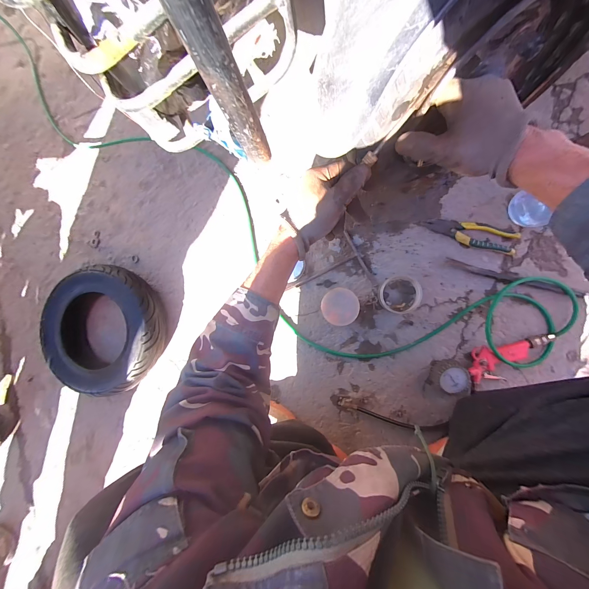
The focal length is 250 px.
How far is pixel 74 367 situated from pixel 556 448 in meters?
0.902

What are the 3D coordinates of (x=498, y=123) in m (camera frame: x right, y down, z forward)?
(0.211, -0.177, 0.260)

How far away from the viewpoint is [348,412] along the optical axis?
598mm

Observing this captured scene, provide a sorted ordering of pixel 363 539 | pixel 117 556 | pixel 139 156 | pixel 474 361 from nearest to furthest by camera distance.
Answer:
pixel 363 539 → pixel 117 556 → pixel 474 361 → pixel 139 156

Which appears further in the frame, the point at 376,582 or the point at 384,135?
the point at 384,135

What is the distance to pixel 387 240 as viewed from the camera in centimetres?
59.1

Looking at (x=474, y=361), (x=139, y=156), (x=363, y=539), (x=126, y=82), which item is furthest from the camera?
(x=139, y=156)

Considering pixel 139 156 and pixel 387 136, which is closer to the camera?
pixel 387 136

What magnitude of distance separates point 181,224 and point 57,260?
393 mm

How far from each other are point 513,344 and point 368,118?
1.807ft

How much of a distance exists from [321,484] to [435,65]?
0.390m

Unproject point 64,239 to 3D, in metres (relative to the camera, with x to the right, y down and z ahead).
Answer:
(-0.666, -0.159, 0.726)

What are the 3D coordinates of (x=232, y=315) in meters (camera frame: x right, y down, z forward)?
(-0.084, 0.028, 0.336)

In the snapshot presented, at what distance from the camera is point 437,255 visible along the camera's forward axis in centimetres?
57.1

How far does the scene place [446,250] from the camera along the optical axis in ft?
1.858

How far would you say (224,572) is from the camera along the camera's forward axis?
159mm

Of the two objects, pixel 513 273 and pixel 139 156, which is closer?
pixel 513 273

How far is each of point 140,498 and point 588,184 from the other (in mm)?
477

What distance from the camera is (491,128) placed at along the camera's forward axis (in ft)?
0.857

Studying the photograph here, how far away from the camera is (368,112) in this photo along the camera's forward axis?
24.9 centimetres

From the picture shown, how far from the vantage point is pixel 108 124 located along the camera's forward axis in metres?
0.697

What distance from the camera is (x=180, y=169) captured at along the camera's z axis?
0.672 m

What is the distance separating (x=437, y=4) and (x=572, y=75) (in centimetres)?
63.9
